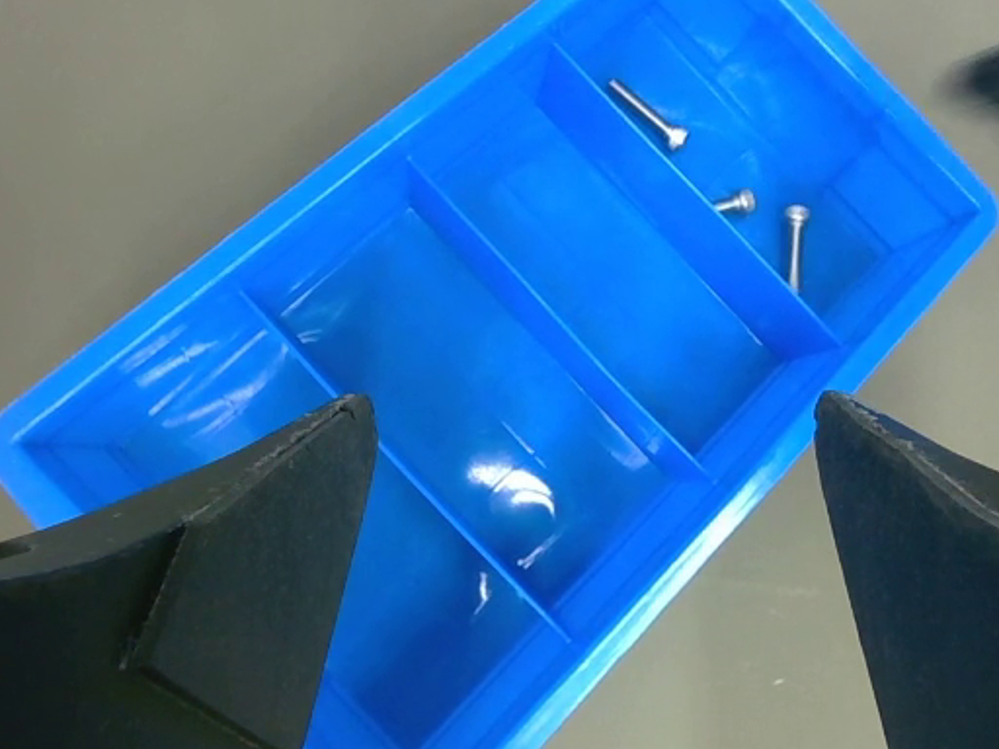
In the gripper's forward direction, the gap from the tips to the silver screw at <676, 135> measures 0.235 m.
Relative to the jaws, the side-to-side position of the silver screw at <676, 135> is 0.041 m right.
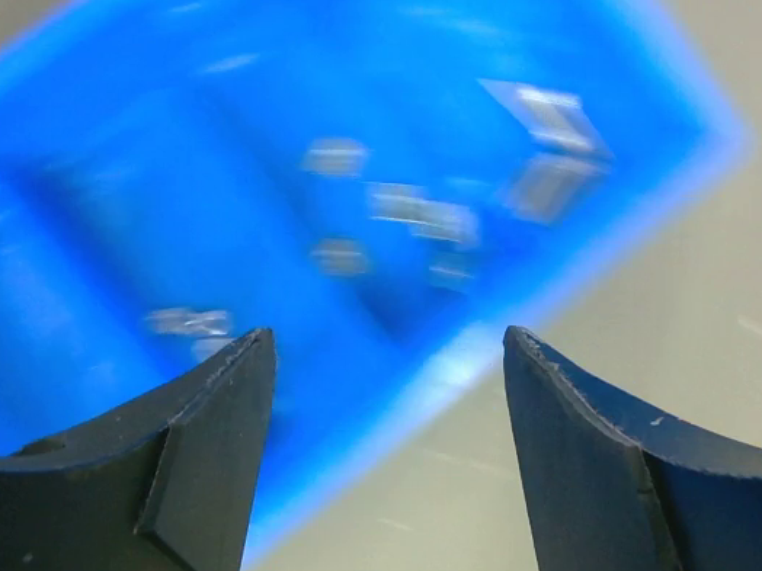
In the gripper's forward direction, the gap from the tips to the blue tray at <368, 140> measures 0.162 m.
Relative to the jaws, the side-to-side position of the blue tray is 0.011 m left.
